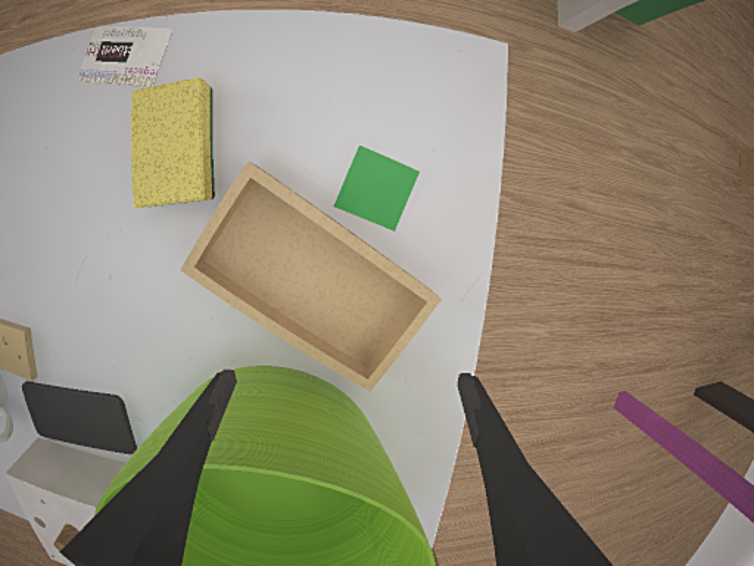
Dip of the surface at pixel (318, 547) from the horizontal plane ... 81 deg
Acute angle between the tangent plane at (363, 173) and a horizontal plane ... 0 deg
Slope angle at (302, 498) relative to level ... 0 deg
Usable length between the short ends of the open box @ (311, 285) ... 0.156 metres
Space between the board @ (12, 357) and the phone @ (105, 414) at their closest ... 0.007 metres
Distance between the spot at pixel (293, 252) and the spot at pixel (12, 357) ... 0.333 metres
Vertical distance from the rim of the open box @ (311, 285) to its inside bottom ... 0.026 metres
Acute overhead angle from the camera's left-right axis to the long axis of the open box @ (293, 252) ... 37 deg
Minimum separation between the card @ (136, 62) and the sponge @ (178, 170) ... 0.009 metres
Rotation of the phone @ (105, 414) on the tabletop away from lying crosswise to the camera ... 3 deg
